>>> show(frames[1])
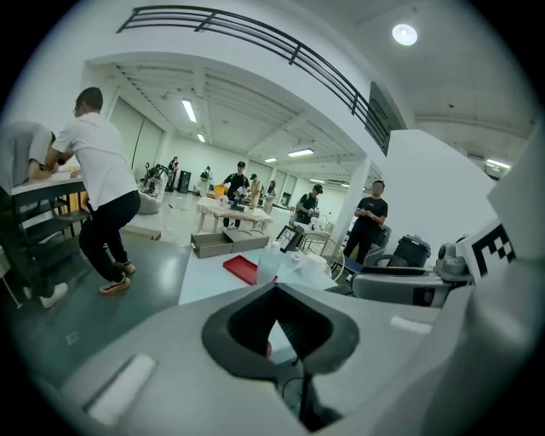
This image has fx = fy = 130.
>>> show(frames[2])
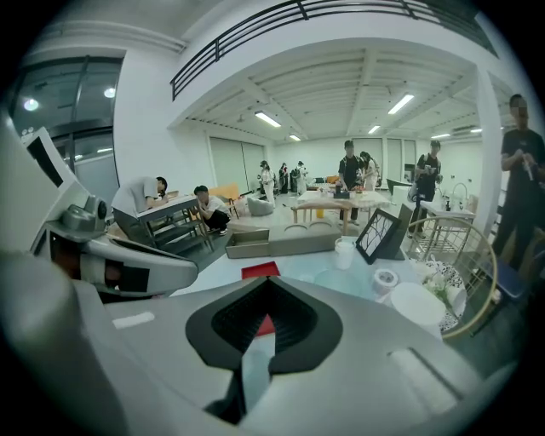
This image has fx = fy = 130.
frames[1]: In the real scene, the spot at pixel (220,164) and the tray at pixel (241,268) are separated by 541 centimeters, point to point.
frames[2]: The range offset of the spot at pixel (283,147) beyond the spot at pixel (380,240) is 482 centimeters.
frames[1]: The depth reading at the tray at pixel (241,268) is 48 centimeters.
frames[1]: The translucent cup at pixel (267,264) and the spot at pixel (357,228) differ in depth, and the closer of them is the translucent cup at pixel (267,264).
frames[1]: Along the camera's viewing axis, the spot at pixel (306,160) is 404 centimeters out.
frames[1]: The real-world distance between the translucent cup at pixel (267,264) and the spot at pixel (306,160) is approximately 437 centimeters.
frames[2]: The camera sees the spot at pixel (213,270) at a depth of 37 centimeters.
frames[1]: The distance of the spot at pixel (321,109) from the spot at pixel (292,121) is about 81 centimeters.
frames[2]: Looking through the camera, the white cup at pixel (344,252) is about 30 centimeters away.
